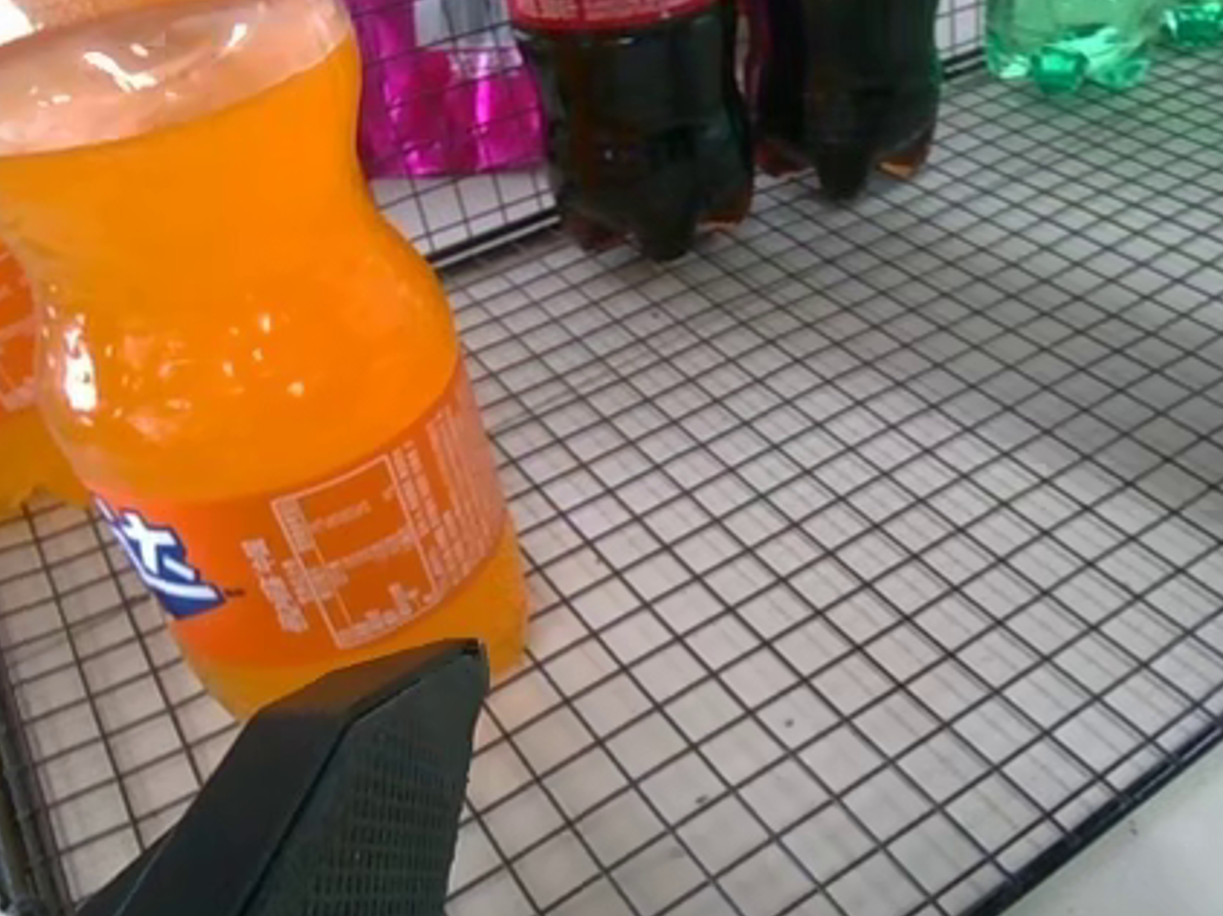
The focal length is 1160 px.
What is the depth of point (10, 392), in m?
0.258
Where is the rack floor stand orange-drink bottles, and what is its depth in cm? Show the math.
Pixel: (221, 355)
Endpoints: (42, 380), (377, 206)
Span in the image = sqrt((377 - 42)^2 + (380 - 206)^2) = 377 px
True span: about 5.4 cm
Distance = focal length * true span / span in the image = 1160 * 5.4 / 377 = 16.6 cm
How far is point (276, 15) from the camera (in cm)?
15.1
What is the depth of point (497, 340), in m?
0.332
